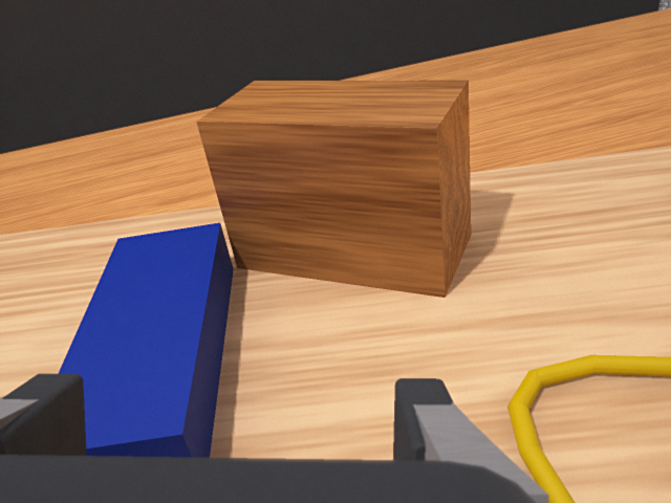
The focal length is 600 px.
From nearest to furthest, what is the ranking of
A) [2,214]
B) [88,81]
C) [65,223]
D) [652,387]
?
[652,387]
[65,223]
[2,214]
[88,81]

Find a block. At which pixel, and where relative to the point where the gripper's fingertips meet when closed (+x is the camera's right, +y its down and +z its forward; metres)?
(155, 345), offset (-0.038, -0.005, 0.068)

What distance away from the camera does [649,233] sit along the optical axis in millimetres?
247

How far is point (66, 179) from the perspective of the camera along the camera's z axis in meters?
0.381

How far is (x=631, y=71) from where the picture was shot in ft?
1.316

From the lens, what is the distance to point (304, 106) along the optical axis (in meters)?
0.227

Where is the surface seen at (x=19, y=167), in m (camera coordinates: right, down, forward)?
(-0.215, -0.057, 0.411)

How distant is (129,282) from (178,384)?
0.064 meters

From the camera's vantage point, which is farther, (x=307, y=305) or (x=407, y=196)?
(x=307, y=305)

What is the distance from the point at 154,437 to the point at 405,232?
0.362 ft

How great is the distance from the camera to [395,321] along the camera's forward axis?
0.223 m

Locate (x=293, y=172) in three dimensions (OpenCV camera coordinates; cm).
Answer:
(-1.6, -3.0, 22.5)

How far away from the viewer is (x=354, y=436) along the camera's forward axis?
18.2 centimetres

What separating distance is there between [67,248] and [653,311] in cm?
26.3

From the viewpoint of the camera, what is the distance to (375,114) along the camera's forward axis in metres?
0.210

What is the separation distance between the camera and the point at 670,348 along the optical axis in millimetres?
194

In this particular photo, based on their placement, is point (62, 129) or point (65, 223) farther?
point (62, 129)

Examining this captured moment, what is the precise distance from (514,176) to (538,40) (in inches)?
9.41
